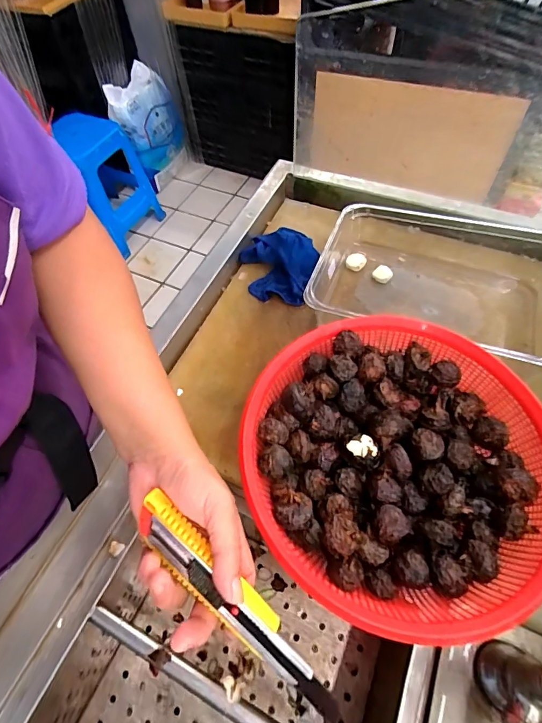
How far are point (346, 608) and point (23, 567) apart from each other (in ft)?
1.06

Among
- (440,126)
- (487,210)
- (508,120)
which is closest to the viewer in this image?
(487,210)

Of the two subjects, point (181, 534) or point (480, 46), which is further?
point (480, 46)

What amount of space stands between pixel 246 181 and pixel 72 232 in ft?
5.68

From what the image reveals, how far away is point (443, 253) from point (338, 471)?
0.41 meters

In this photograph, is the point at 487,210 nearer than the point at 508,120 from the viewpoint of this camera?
Yes

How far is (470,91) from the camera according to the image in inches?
46.24

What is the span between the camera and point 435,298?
0.60 meters

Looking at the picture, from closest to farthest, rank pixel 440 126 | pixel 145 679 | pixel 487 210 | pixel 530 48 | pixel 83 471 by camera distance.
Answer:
pixel 83 471, pixel 145 679, pixel 487 210, pixel 530 48, pixel 440 126

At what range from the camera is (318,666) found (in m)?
0.55

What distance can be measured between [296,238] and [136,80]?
1425 mm

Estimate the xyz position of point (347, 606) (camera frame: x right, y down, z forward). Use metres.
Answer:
(0.058, 0.184, 0.337)

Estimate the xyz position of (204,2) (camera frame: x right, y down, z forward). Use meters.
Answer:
(-0.233, -1.265, 1.332)

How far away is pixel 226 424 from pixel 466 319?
35.8 cm

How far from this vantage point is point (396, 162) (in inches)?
62.01

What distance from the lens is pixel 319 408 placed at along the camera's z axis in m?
0.44

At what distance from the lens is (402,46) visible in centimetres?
120.4

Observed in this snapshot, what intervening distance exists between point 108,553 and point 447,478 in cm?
36.5

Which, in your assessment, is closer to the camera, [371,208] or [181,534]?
[181,534]

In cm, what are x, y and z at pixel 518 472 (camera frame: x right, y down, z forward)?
(22.5, 9.9, 39.7)

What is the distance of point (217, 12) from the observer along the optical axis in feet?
4.22

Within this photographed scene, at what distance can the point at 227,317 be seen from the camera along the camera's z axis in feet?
1.97

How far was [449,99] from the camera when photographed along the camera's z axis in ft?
4.01
